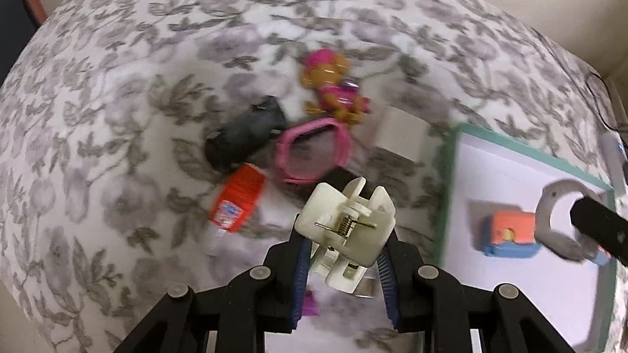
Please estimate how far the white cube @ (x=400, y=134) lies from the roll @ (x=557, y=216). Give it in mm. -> 222
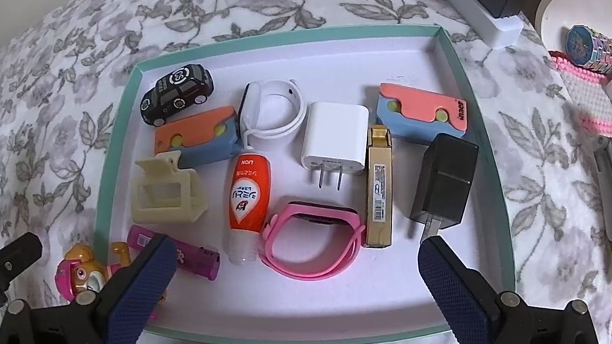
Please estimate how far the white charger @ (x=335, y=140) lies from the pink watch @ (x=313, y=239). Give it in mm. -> 68
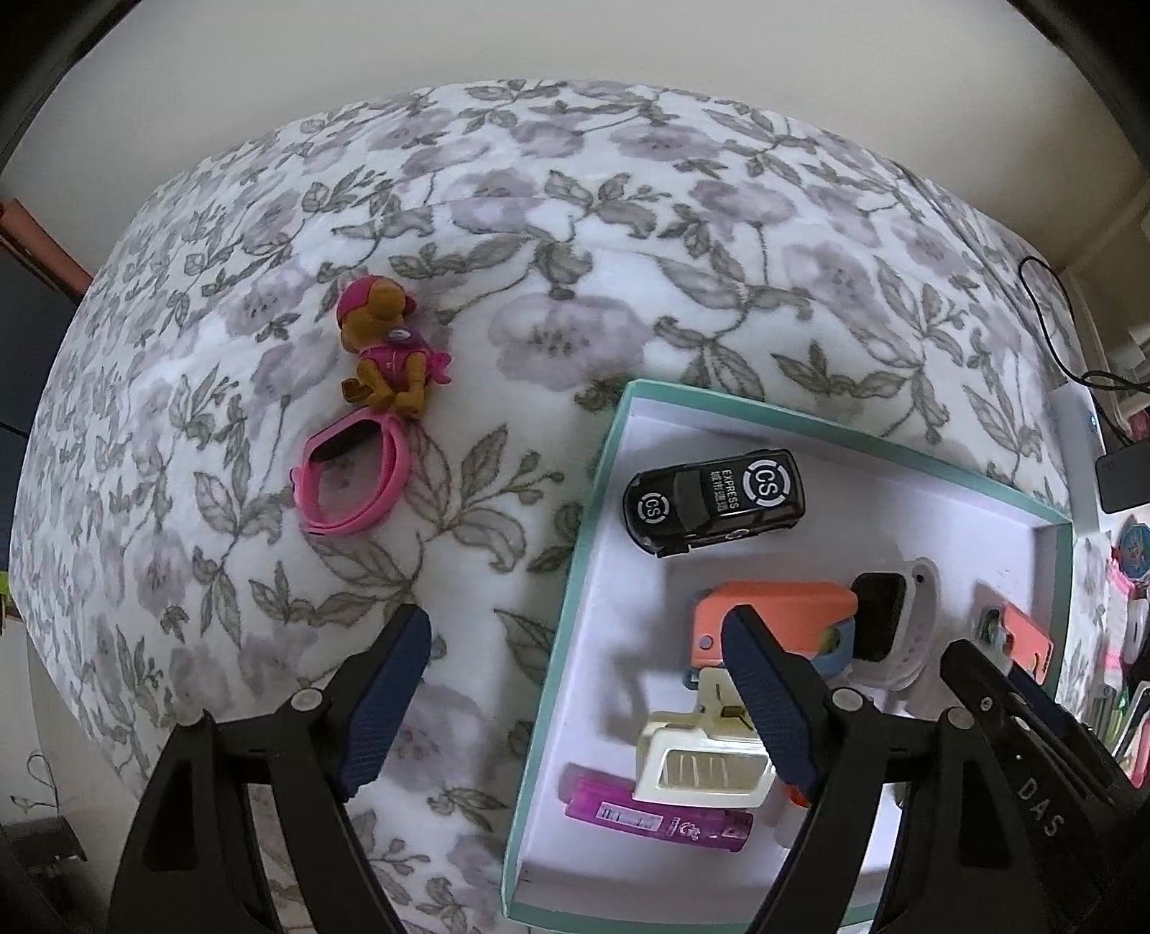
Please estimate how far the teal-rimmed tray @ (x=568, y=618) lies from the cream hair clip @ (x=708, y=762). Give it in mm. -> 75
